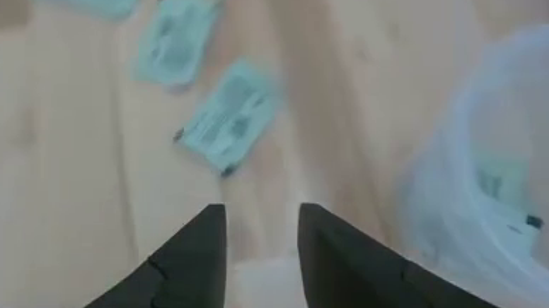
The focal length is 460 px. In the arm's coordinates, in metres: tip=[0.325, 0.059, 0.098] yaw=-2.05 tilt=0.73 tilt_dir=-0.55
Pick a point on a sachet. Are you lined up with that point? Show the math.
Sachet: pixel (501, 185)
Spot straight below the gripper: (228, 271)
Offset right in the picture ≈ 0.134 m
Offset up in the picture ≈ 0.040 m
Picture right, in the arm's axes = (cos(yaw), sin(yaw)) = (cos(-2.05), sin(-2.05)) = (-0.461, -0.887)
Picture up, in the arm's axes = (-sin(yaw), cos(yaw)) = (0.887, -0.461)
Move = offset right × picture right + offset up × picture up = 0.134 × (-0.461, -0.887) + 0.040 × (0.887, -0.461) = (-0.026, -0.137) m
New position = tip + move = (0.325, 0.059) + (-0.026, -0.137) = (0.299, -0.078) m
Length of the move = √((-0.026)² + (-0.137)²) = 0.139 m
Lined up (within 0.02 m)? 0.139 ≥ 0.02, so no
